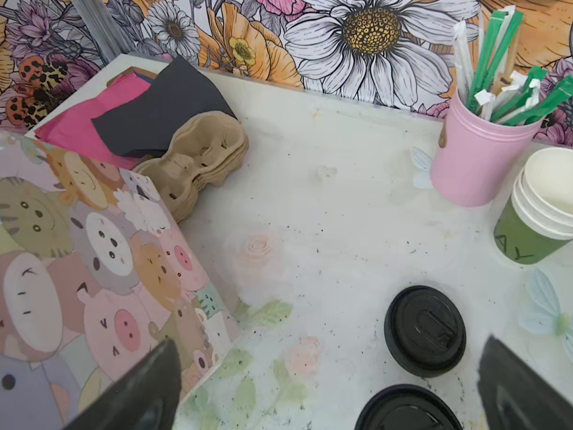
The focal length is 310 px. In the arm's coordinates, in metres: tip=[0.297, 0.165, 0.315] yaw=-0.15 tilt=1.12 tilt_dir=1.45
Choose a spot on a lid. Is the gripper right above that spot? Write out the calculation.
Lid: at (424, 320)
Spot straight below the gripper: (338, 412)
Offset right in the image ≈ 0.099 m
Offset up in the image ≈ 0.077 m
Image right, in the arm's axes = (cos(yaw), sin(yaw)) = (cos(-0.15), sin(-0.15)) = (0.989, -0.149)
Image up, in the arm's axes = (-sin(yaw), cos(yaw)) = (0.149, 0.989)
Move = offset right × image right + offset up × image up = 0.099 × (0.989, -0.149) + 0.077 × (0.149, 0.989) = (0.109, 0.061) m
New position = tip + move = (0.297, 0.165) + (0.109, 0.061) = (0.406, 0.226) m
Length of the move = √(0.109² + 0.061²) = 0.125 m
Lined up (within 0.02 m)? 0.125 ≥ 0.02, so no
